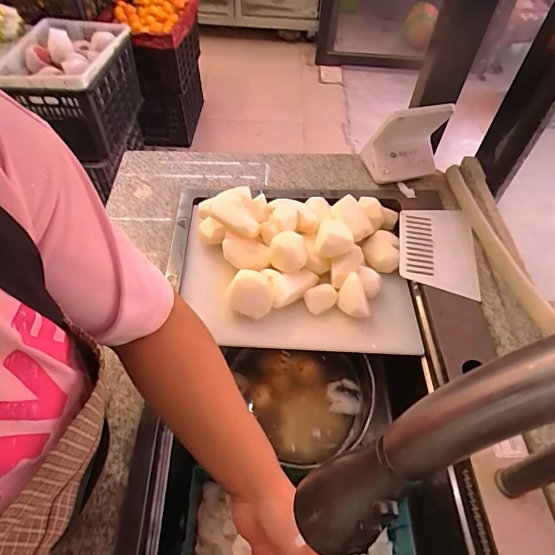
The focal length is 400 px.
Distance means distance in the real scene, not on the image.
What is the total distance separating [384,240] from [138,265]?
475mm

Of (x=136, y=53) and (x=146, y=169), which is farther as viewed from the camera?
(x=136, y=53)

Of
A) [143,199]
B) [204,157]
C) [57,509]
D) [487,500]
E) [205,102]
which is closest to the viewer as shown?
[57,509]

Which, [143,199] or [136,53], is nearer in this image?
[143,199]

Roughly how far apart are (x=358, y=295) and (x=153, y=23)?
6.298ft

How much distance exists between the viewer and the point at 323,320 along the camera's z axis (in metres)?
0.627

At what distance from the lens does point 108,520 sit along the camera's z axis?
43.2cm

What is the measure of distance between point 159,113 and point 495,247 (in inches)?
82.94

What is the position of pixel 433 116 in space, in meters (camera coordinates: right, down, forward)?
(0.266, -0.275, 0.691)

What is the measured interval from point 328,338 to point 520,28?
254.6cm

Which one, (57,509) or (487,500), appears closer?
(57,509)

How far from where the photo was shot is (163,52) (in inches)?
74.85

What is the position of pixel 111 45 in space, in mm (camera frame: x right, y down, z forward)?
(-683, -952, 1662)

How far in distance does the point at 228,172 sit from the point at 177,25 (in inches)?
60.99

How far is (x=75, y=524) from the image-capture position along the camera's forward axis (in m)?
0.427

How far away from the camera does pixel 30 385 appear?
25.6cm

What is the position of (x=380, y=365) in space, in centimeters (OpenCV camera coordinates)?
(16.1, 13.7, 63.2)

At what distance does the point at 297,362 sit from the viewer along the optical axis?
0.697m

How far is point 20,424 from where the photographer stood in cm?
25.3

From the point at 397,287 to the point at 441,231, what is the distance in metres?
0.134

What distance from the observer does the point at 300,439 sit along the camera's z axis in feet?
2.022

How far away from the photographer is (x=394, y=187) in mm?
774

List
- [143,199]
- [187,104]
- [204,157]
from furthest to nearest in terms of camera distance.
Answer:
[187,104]
[204,157]
[143,199]
